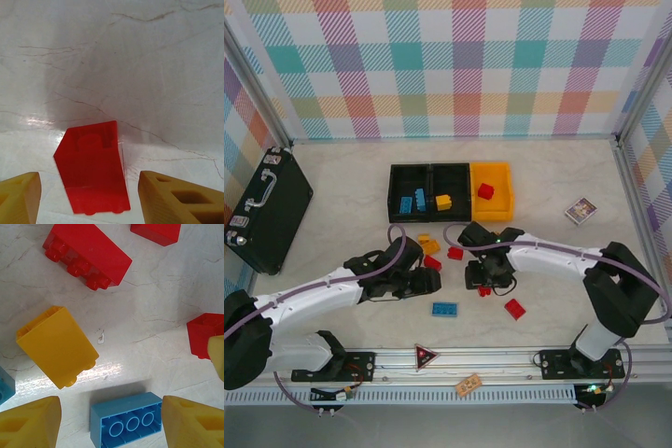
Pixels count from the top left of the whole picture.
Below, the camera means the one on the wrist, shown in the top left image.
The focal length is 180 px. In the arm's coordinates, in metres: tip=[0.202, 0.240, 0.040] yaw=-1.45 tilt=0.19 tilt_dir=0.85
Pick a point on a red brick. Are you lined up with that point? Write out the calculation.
Red brick: pixel (92, 170)
Where the gripper would land: (88, 181)
Offset right in the image ≈ 0.003 m
Offset up in the image ≈ 0.009 m
Image right, in the arm's axes = (cos(yaw), sin(yaw)) = (cos(-1.45), sin(-1.45)) = (0.121, -0.993)
Image up, in the arm's axes = (-sin(yaw), cos(yaw)) = (0.993, 0.121)
Move = offset right × image right + offset up × image up = 0.003 × (0.121, -0.993) + 0.009 × (0.993, 0.121) = (0.009, -0.002) m
New position = tip + move = (0.202, 0.240) + (0.009, -0.002) = (0.211, 0.238) m
Length of the move = √(0.009² + (-0.002)²) = 0.009 m
Lined up (within 0.02 m)? 0.009 < 0.02, so yes
